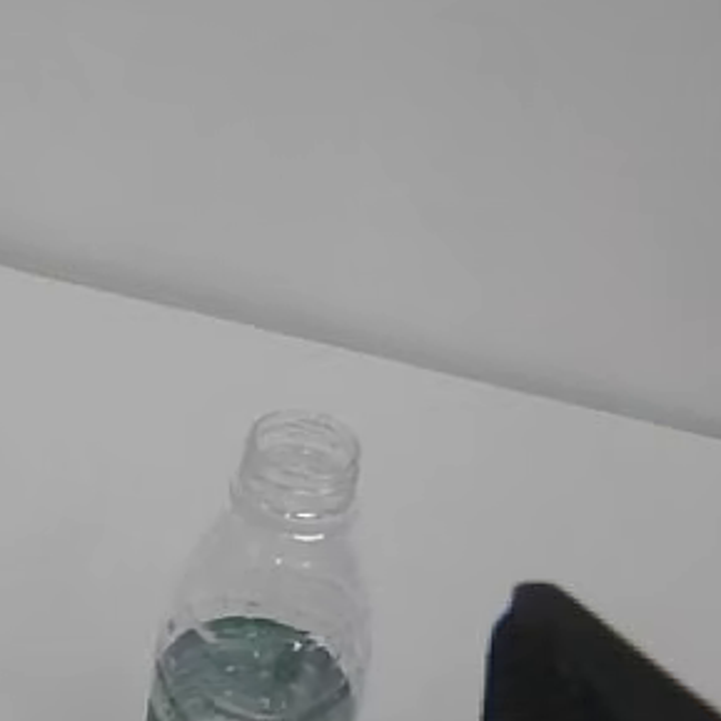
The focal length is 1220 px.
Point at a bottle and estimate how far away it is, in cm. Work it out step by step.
Position in the image: (260, 662)
Edge pixels: (158, 653), (359, 691)
Span in pixels = √((359 - 158)² + (691 - 653)²) = 205 px
Actual span ≈ 5.6 cm
Distance from the camera = focal length × actual span / span in pixels = 1220 × 5.6 / 205 = 33.3 cm
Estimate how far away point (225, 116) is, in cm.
63.0
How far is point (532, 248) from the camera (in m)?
0.622
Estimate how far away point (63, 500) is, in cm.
54.1
